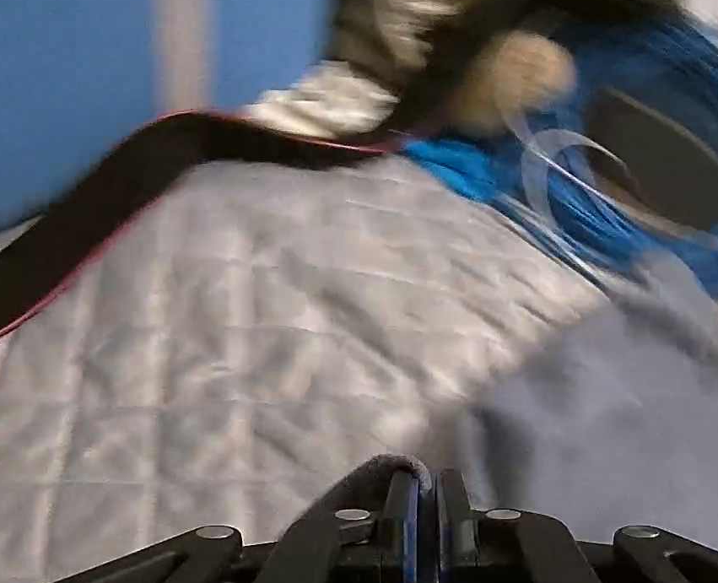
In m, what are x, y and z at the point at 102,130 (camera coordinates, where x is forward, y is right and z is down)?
(0.381, -0.169, -0.107)

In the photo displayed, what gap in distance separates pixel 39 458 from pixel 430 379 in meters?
0.206

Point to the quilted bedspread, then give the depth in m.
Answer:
(158, 363), 0.314 m

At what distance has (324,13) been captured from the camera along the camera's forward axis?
52.2 centimetres

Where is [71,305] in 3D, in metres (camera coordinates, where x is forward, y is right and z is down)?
(0.325, -0.161, 0.005)

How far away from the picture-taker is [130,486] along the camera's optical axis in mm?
256

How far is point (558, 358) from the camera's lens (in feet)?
0.964

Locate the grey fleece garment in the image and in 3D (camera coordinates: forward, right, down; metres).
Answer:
(639, 413), at (0.294, 0.142, 0.061)

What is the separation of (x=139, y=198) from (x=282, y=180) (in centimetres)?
11.2

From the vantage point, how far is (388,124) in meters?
0.532

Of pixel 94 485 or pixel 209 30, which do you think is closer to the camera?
pixel 94 485

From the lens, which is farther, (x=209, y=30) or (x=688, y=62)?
(x=688, y=62)

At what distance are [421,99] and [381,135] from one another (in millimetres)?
51

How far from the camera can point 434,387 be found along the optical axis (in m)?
0.332

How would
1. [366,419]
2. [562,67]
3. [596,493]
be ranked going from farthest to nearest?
[562,67], [366,419], [596,493]

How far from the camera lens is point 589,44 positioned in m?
0.548

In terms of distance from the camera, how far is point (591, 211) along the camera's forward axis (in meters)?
0.521

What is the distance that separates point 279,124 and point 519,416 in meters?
0.307

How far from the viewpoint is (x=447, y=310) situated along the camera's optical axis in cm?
38.5
